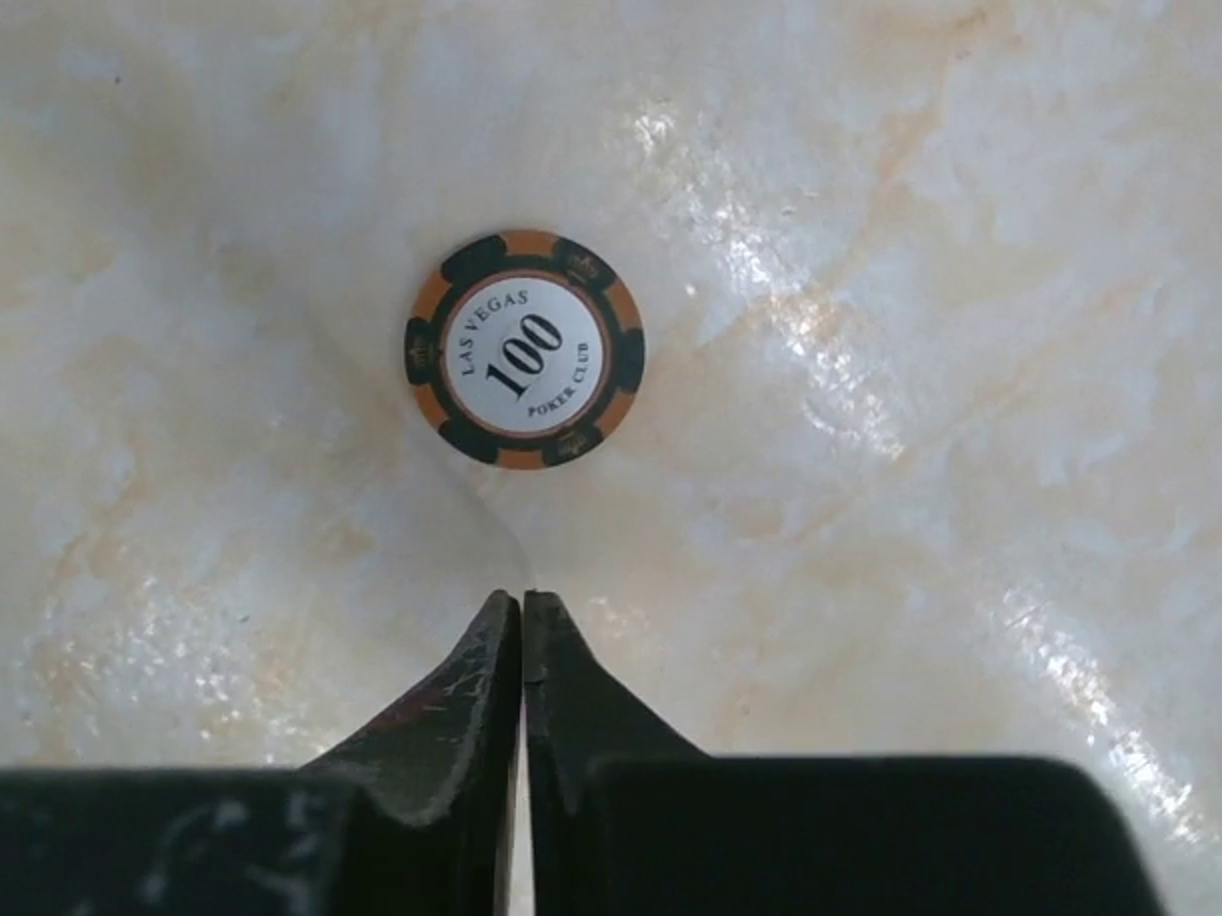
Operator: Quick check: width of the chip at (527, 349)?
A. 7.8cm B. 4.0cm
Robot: B.
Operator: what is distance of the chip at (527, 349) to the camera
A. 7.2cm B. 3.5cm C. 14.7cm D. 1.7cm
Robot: C.
